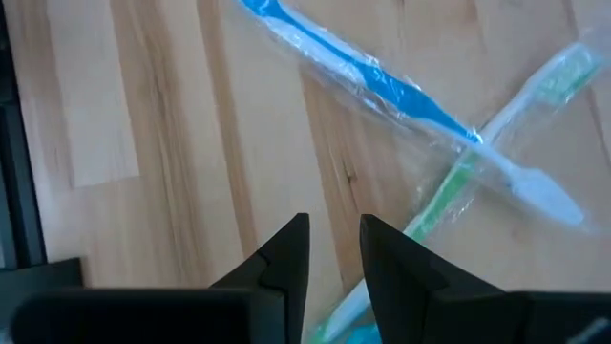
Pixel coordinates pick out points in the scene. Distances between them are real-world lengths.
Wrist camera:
the spot at pixel [147, 34] ↔ the spot at pixel [529, 41] distance ... 18.6 cm.
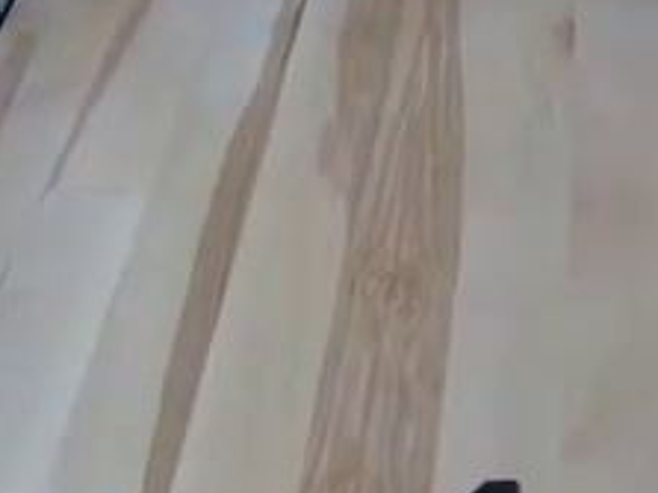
the spot at pixel [532, 178] ↔ the spot at pixel [488, 75] distance ... 6.8 cm.
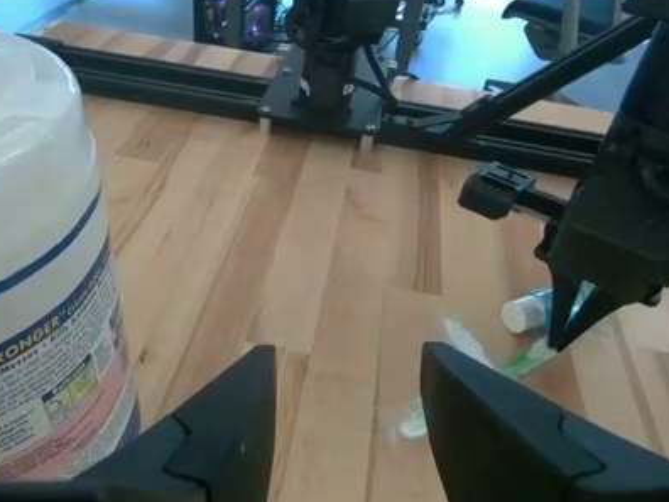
the spot at pixel [102, 16] ↔ the spot at pixel [51, 337] distance ... 336.2 cm.
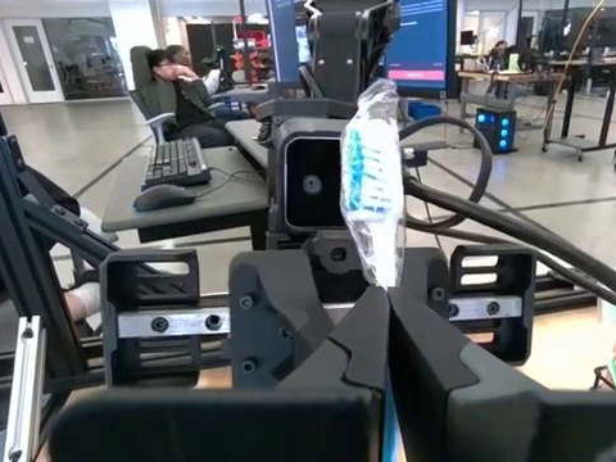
the spot at pixel [281, 200] ↔ the spot at pixel [325, 248] distance ... 3.0 cm.
